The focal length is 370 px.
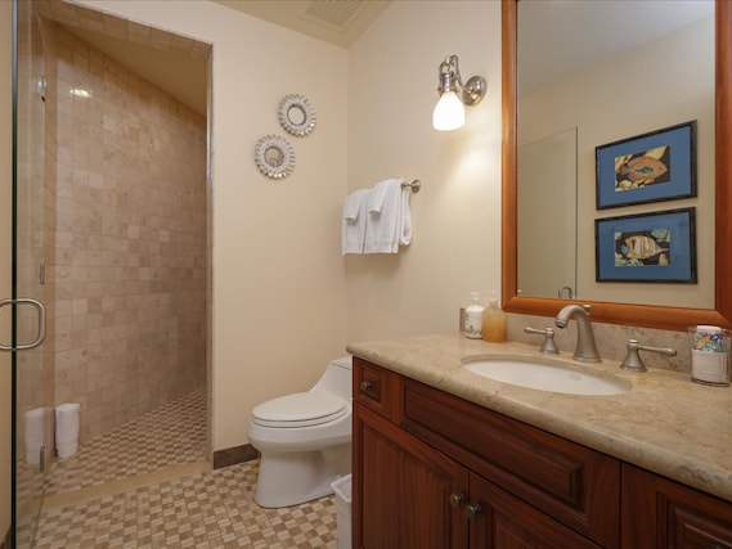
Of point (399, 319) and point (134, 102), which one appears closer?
point (399, 319)

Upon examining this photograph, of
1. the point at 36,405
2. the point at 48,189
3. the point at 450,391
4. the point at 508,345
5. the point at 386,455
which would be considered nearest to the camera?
the point at 450,391

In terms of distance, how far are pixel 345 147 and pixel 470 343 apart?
5.17 feet

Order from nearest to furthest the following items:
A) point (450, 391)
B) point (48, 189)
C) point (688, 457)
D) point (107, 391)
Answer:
1. point (688, 457)
2. point (450, 391)
3. point (48, 189)
4. point (107, 391)

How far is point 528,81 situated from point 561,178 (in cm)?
37

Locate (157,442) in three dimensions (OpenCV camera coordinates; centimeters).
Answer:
(-129, 104, 221)

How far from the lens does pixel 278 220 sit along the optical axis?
83.4 inches

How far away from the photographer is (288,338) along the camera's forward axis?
2166 millimetres

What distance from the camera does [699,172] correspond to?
913mm

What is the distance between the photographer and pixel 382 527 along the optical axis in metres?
1.07

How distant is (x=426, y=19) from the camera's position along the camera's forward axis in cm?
171

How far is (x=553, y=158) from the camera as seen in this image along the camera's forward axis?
1.22 metres

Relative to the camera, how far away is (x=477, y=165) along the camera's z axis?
1.47 meters

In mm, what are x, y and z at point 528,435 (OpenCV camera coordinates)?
(294, 293, 690)

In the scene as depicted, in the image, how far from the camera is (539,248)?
1.26 m

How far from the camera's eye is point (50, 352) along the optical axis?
6.64ft

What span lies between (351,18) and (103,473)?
2.79m

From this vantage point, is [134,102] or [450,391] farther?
[134,102]

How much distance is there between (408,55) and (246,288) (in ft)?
4.79

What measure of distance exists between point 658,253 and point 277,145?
1812 millimetres

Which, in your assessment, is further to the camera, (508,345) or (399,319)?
(399,319)

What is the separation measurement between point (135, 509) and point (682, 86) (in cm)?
241

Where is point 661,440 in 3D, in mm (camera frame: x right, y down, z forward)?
(415, 234, 543)
